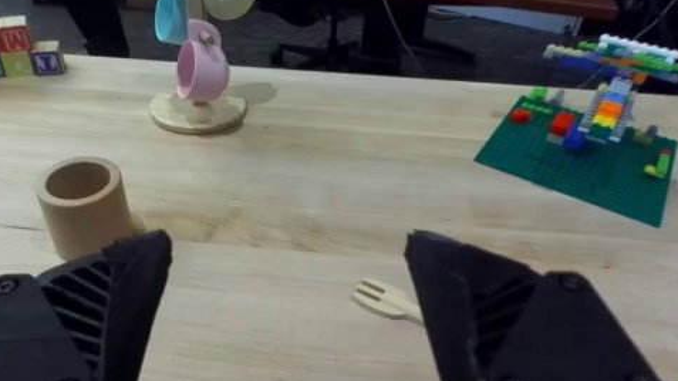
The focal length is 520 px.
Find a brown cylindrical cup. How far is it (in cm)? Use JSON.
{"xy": [78, 185], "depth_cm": 38.9}
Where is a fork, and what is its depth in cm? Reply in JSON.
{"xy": [380, 297], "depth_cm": 36.3}
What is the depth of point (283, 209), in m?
0.44
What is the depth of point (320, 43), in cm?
268.1
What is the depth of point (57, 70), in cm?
60.8
